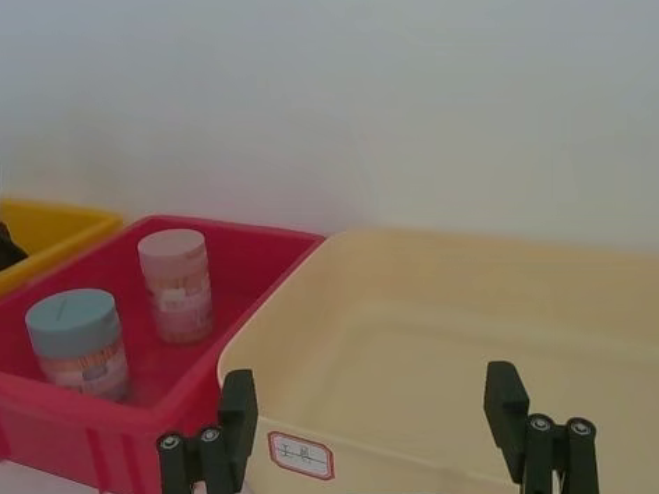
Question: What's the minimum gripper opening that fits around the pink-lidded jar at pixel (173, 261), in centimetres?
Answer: Roughly 4.4 cm

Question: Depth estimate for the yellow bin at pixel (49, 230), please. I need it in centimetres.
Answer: Roughly 53.0 cm

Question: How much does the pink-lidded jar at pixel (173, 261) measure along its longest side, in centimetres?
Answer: Roughly 8.8 cm

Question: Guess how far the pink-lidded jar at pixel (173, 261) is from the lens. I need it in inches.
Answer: Roughly 15.8 in

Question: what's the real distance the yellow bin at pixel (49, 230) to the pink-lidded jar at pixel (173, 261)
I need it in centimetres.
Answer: Roughly 20.8 cm

